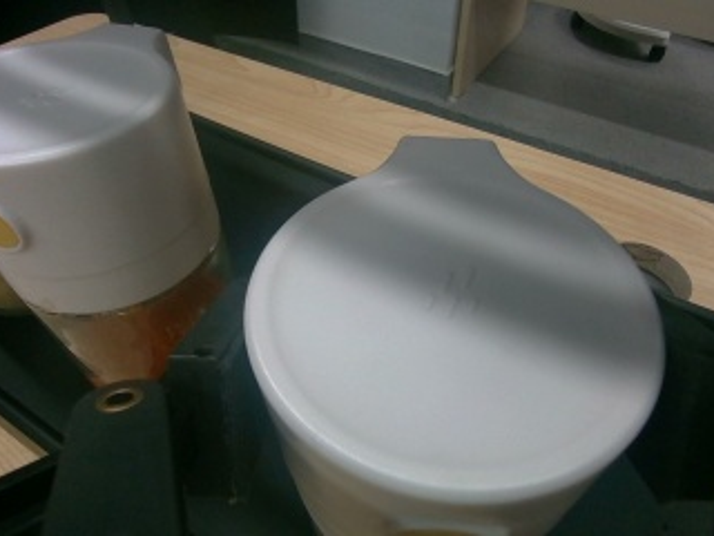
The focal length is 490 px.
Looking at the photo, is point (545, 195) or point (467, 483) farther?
point (545, 195)

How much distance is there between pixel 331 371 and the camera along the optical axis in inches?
2.82

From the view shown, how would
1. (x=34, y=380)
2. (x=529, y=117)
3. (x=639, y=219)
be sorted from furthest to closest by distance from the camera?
(x=529, y=117) > (x=639, y=219) > (x=34, y=380)

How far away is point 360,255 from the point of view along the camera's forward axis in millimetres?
86

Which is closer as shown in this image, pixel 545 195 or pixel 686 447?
pixel 686 447

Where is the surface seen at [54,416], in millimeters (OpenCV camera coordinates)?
(-148, 73, 246)

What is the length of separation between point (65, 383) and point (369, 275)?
0.240 metres

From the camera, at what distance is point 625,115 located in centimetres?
160.3

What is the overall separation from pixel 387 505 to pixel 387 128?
382 millimetres

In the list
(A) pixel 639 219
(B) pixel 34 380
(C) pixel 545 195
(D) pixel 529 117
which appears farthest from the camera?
(D) pixel 529 117

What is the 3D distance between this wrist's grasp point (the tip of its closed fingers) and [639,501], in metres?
0.155

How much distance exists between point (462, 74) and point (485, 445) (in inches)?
69.44

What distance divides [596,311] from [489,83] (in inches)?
73.51

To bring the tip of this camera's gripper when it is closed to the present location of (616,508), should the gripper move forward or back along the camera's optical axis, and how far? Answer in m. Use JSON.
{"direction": "forward", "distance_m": 0.078}

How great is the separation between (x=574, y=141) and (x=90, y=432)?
167.7cm

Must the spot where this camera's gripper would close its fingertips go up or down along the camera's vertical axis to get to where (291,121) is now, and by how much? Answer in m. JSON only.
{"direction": "up", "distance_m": 0.134}

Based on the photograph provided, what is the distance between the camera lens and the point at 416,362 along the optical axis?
7.2cm

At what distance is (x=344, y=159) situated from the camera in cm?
38.2

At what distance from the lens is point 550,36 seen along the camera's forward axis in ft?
6.541

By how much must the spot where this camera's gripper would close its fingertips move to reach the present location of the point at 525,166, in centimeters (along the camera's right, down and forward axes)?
(11.6, -8.6, 25.9)

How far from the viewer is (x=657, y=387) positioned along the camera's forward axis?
6.8cm

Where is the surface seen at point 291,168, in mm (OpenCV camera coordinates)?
(-49, -74, 368)

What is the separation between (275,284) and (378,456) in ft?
0.108

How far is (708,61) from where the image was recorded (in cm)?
183.3

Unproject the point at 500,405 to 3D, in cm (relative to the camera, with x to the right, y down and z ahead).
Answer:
(2.0, 1.9, 6.7)

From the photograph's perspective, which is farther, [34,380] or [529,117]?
[529,117]

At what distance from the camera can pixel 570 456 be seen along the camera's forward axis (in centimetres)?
6.2
